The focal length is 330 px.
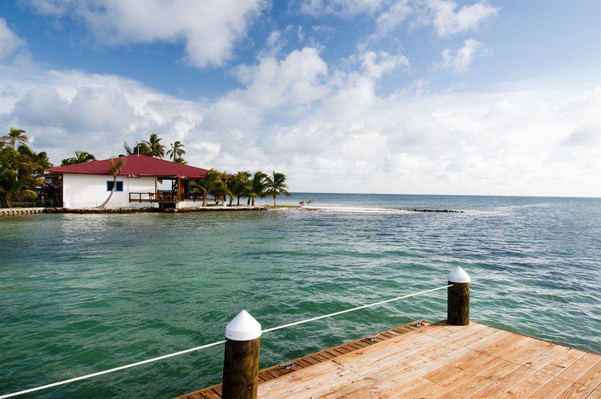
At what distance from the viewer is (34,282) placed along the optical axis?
9.38 m

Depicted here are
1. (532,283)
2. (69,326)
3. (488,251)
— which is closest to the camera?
(69,326)

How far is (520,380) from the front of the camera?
3691 millimetres

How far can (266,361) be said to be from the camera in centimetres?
536

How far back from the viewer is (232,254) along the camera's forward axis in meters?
13.9

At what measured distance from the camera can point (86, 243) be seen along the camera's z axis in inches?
604

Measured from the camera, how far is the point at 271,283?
384 inches

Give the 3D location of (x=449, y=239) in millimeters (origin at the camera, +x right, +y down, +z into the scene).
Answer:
(9463, 2542, 20953)

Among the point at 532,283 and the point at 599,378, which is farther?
the point at 532,283

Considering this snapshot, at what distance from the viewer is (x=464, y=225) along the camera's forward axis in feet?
104

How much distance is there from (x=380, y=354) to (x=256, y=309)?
397 cm

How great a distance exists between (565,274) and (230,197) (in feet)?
105

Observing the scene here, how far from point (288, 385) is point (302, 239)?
49.7ft

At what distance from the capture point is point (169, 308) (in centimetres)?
758

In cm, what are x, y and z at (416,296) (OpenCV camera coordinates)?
(311, 261, 884)

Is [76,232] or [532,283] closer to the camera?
[532,283]

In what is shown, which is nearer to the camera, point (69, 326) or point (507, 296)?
point (69, 326)

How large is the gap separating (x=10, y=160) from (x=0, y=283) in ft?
91.9

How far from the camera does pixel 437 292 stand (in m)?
9.26

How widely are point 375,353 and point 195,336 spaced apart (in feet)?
11.6

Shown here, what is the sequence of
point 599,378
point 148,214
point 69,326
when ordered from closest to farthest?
point 599,378, point 69,326, point 148,214

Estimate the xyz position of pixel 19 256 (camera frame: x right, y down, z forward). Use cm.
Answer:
(-1064, 217, 1248)

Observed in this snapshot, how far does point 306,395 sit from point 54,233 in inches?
788
